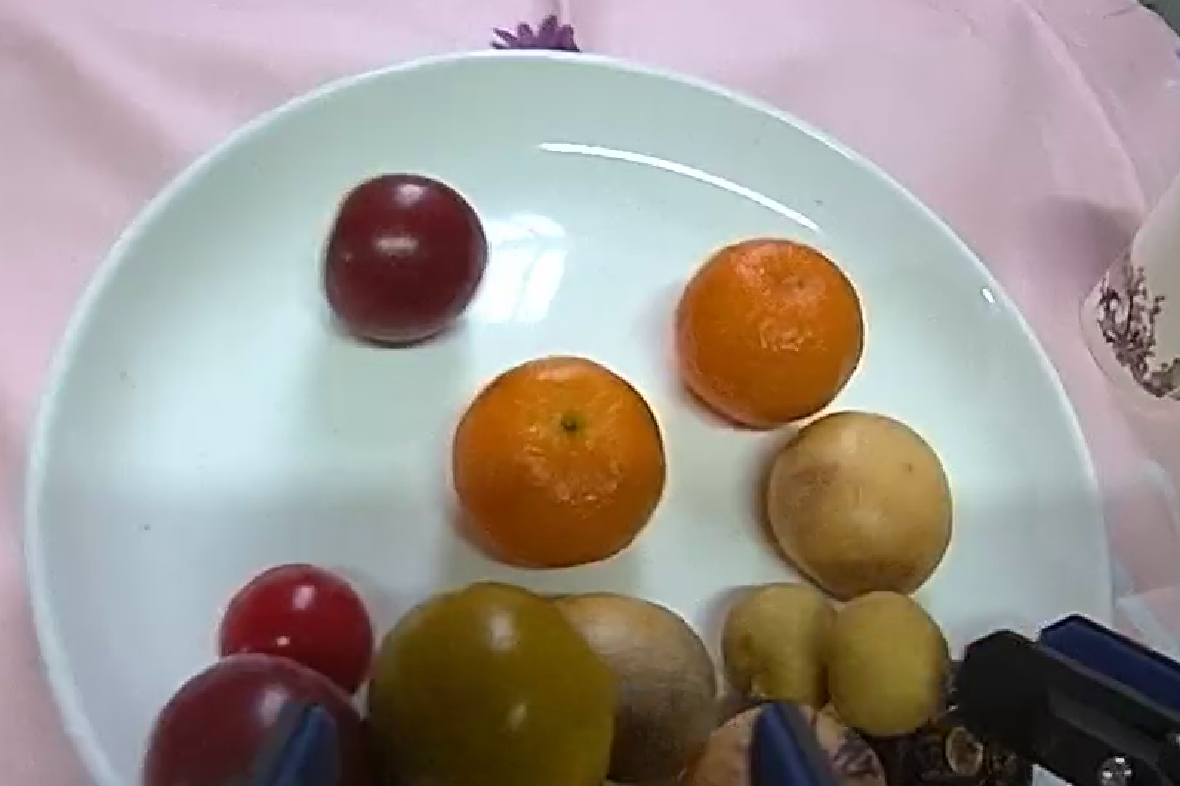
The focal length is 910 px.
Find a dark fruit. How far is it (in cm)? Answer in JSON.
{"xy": [409, 247], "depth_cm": 19.8}
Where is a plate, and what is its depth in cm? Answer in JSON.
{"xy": [221, 434], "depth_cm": 20.2}
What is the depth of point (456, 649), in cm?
12.8
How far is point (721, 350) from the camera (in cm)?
20.9
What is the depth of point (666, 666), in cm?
16.6
